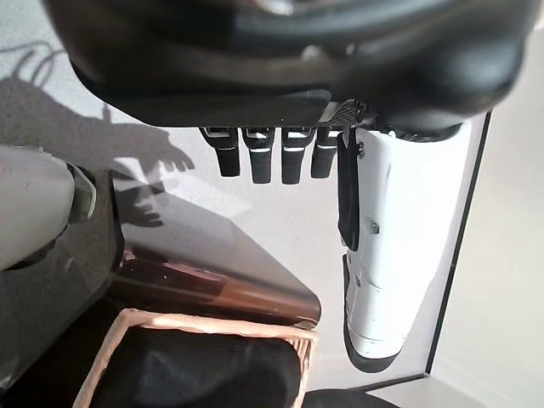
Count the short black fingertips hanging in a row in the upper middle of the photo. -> There are four black fingertips in the row.
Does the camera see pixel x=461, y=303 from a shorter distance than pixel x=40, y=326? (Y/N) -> N
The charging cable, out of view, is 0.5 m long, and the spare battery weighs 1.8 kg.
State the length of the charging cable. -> The charging cable is 0.5 m long.
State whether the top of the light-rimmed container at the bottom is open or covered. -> Open at the top
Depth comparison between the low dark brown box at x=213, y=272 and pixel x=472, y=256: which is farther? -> pixel x=472, y=256
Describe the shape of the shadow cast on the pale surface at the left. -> Like a hand with spread fingers
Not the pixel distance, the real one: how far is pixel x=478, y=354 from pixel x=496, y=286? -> 0.40 m
